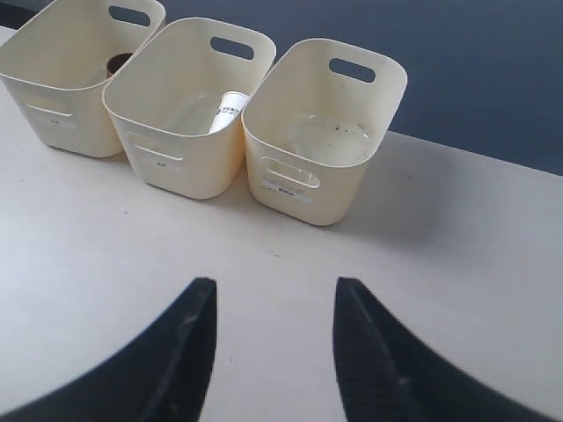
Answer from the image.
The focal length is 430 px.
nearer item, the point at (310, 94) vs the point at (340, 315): the point at (340, 315)
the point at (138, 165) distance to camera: 0.610 meters
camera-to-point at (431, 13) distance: 0.869 meters
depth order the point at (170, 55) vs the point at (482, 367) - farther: the point at (170, 55)
